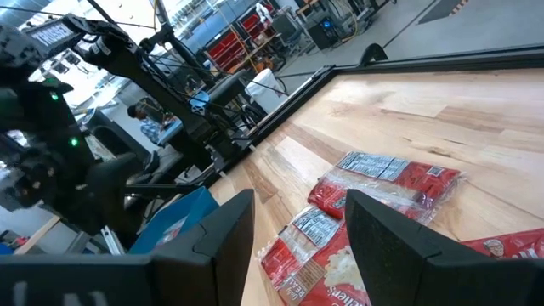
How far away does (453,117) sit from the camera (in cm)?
37.1

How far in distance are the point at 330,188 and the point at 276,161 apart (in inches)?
10.17

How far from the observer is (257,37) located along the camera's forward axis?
15.526 ft

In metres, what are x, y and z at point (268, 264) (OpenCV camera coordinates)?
(-0.009, 0.136, 0.342)

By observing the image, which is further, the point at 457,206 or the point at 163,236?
the point at 163,236

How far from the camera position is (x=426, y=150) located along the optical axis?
1.169ft

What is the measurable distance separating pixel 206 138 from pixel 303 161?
0.327 meters

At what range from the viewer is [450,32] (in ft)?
9.517

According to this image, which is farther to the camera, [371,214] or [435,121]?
[435,121]

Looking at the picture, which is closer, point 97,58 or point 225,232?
point 225,232

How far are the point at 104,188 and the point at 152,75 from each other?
0.365m

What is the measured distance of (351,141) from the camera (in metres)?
0.496

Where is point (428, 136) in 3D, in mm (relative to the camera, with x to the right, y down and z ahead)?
(210, -27, 373)

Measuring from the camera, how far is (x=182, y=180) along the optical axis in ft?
3.996

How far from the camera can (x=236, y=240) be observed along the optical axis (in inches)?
2.94

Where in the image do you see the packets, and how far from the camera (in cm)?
(391, 174), 34.7 cm

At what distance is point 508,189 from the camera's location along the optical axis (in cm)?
25.0

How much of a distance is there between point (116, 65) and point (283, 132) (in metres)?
0.429
